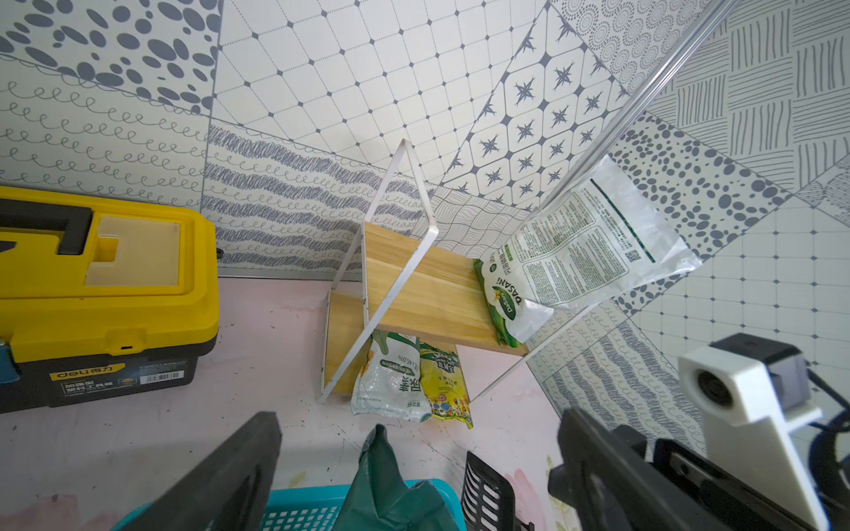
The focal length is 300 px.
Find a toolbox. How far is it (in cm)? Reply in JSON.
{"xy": [110, 279], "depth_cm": 28.9}
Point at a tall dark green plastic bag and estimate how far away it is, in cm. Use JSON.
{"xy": [382, 505], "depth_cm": 17.0}
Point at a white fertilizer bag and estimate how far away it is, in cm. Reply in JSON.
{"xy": [597, 246], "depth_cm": 41.9}
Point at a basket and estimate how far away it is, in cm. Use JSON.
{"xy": [299, 509], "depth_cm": 31.6}
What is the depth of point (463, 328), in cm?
45.7
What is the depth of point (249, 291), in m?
0.55
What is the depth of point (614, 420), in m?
0.72
